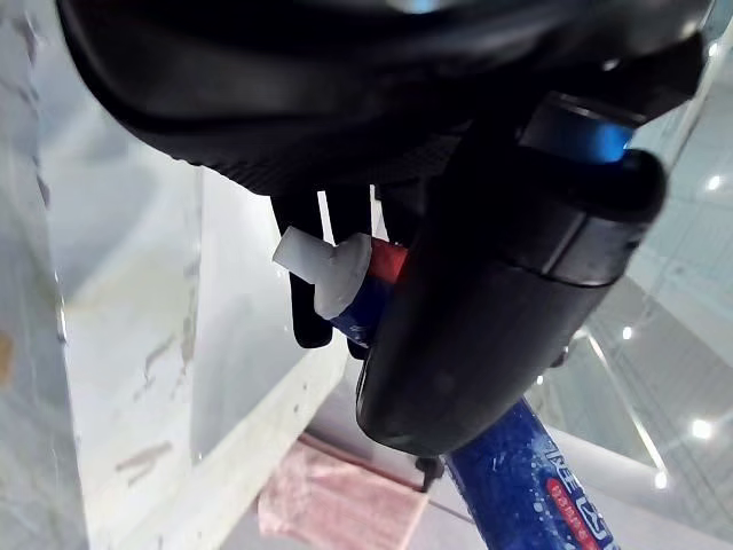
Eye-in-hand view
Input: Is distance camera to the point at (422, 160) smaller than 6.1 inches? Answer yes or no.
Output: yes
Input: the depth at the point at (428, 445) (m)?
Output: 0.076 meters
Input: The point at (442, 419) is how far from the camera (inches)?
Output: 2.7 inches
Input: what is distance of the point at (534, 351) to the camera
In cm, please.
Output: 5.5 centimeters
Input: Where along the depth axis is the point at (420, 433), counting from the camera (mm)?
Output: 73 millimeters
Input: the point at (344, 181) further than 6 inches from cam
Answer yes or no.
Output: no
